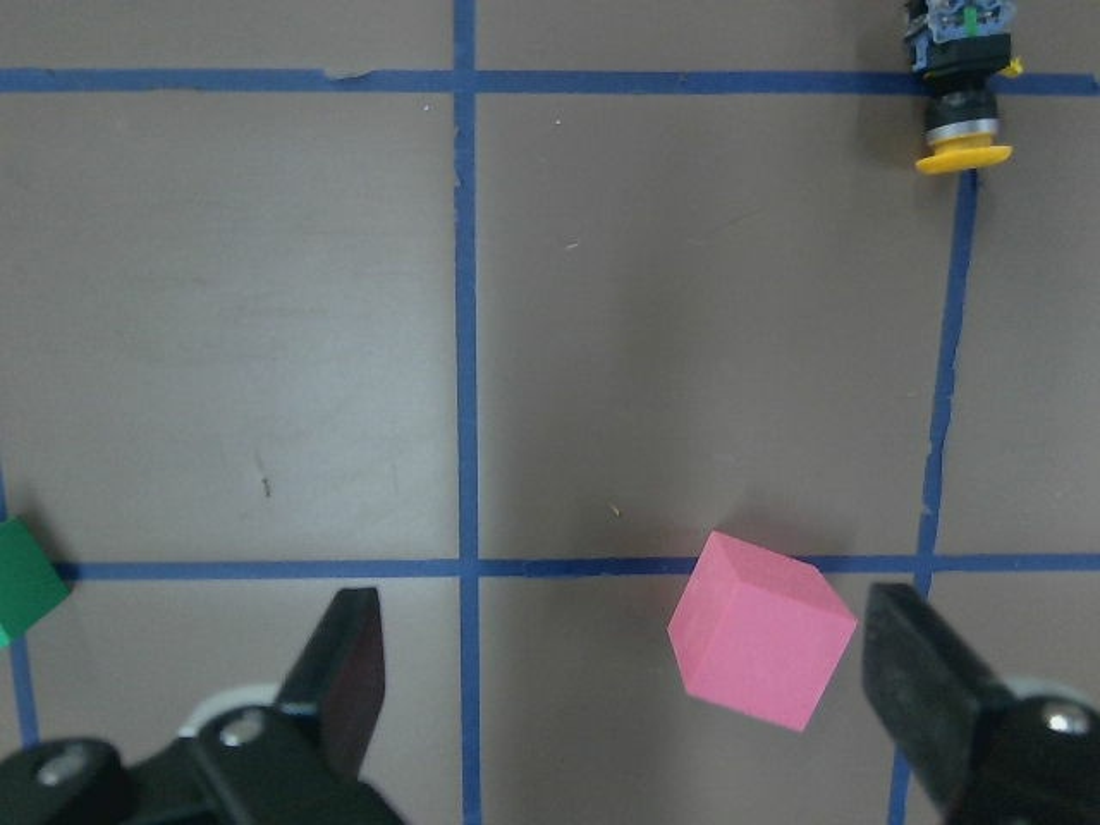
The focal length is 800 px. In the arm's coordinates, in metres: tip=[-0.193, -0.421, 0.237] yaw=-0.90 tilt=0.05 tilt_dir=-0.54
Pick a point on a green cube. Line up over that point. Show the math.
Green cube: at (31, 588)
Where the gripper would land: (577, 394)
Gap right in the picture ≈ -0.270 m
Gap up in the picture ≈ -0.089 m
Picture right, in the arm's axes = (cos(yaw), sin(yaw)) = (cos(-0.90), sin(-0.90)) = (0.622, -0.783)
Picture up, in the arm's axes = (-sin(yaw), cos(yaw)) = (0.783, 0.622)
Move = gap right · picture right + gap up · picture up = -0.270 · (0.622, -0.783) + (-0.089) · (0.783, 0.622) = (-0.238, 0.156) m
Goal = tip + move = (-0.193, -0.421) + (-0.238, 0.156) = (-0.431, -0.265) m
Length of the move = √((-0.238)² + 0.156²) = 0.285 m
Already lined up (within 0.02 m)? 0.285 ≥ 0.02, so no
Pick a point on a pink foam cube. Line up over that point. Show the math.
Pink foam cube: at (762, 628)
Where the gripper would land: (577, 394)
Gap right in the picture ≈ 0.080 m
Gap up in the picture ≈ -0.098 m
Picture right, in the arm's axes = (cos(yaw), sin(yaw)) = (cos(-0.90), sin(-0.90)) = (0.622, -0.783)
Picture up, in the arm's axes = (-sin(yaw), cos(yaw)) = (0.783, 0.622)
Move = gap right · picture right + gap up · picture up = 0.080 · (0.622, -0.783) + (-0.098) · (0.783, 0.622) = (-0.027, -0.124) m
Goal = tip + move = (-0.193, -0.421) + (-0.027, -0.124) = (-0.220, -0.545) m
Length of the move = √((-0.027)² + (-0.124)²) = 0.127 m
Already lined up (within 0.02 m)? 0.127 ≥ 0.02, so no
